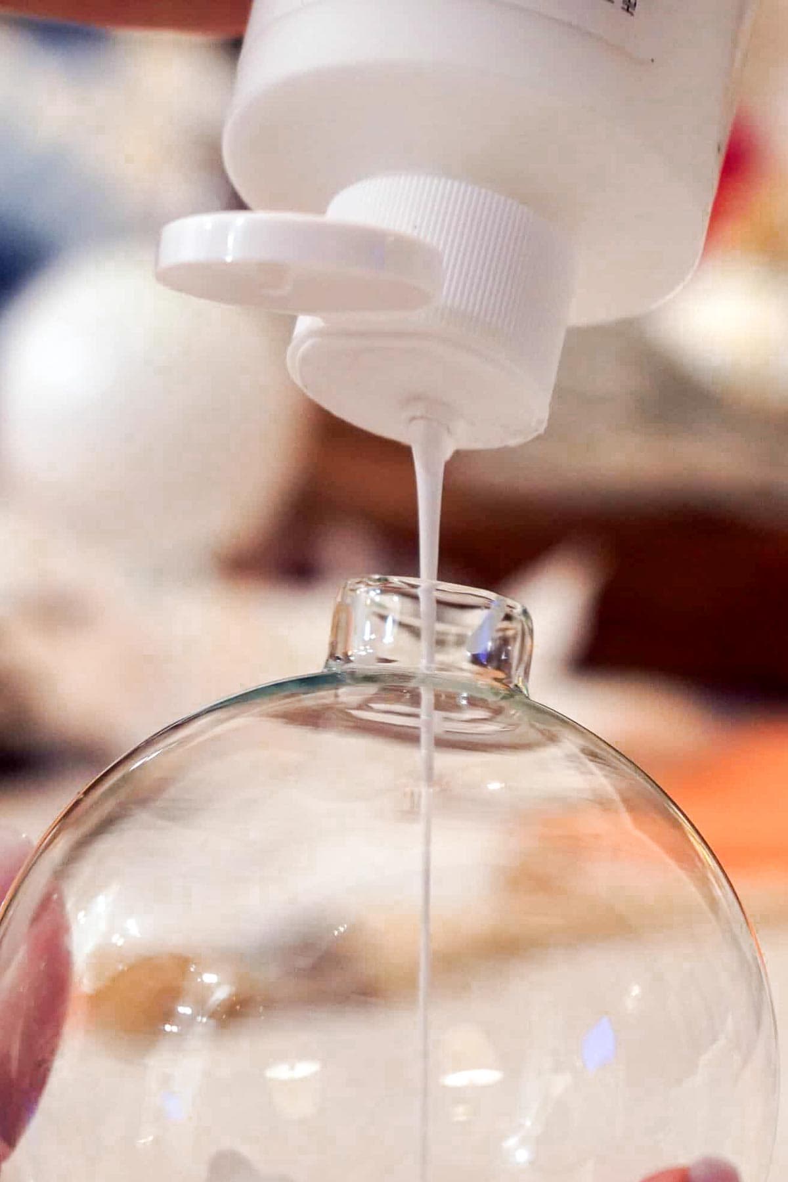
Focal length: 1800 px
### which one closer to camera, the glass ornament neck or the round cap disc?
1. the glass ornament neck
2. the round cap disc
2. the round cap disc

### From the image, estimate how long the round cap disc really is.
0.9 inches

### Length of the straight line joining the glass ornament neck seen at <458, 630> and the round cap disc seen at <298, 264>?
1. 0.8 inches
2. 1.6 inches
2. 1.6 inches

